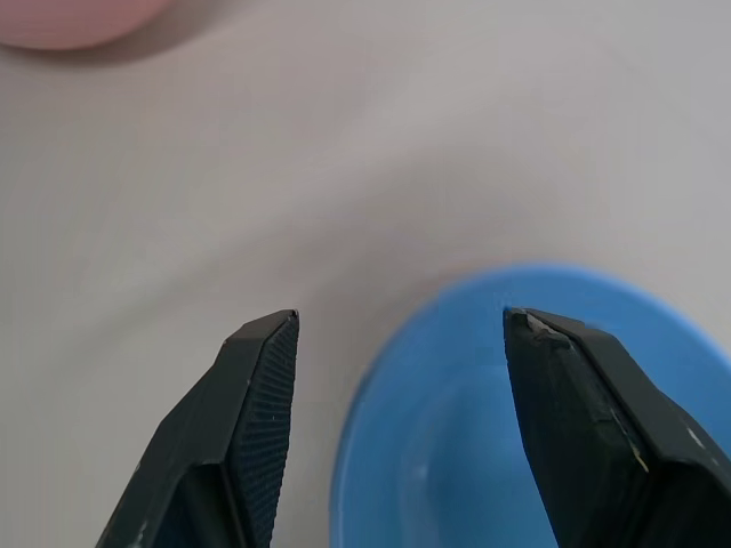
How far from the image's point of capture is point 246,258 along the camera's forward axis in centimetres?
17.7

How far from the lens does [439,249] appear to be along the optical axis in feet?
0.644

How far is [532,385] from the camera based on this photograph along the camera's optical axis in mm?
83

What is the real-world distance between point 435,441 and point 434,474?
0.033 feet

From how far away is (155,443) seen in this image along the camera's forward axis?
6.2 centimetres

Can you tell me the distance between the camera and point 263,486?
7.1 cm

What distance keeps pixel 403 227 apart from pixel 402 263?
0.017 meters

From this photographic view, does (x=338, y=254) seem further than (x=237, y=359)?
Yes

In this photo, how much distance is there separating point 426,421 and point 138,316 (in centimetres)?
10.8

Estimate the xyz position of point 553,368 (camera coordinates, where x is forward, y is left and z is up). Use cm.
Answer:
(7.5, -3.3, -1.6)

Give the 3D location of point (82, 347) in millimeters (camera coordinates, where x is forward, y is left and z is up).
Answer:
(156, 96, -27)

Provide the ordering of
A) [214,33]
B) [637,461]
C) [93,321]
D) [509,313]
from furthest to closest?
[214,33]
[93,321]
[509,313]
[637,461]

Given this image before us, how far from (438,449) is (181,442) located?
0.103 meters

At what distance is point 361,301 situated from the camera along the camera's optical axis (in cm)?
17.7

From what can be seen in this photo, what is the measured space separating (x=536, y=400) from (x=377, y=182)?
0.139 meters

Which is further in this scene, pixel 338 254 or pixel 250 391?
pixel 338 254

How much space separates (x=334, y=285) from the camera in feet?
0.585

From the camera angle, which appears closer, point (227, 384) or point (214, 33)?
point (227, 384)

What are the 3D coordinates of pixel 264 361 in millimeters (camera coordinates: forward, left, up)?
(75, 16, -15)

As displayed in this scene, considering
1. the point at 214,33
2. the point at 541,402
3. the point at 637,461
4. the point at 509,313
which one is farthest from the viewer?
the point at 214,33

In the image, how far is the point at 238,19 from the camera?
0.214 meters

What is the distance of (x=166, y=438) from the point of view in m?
0.062
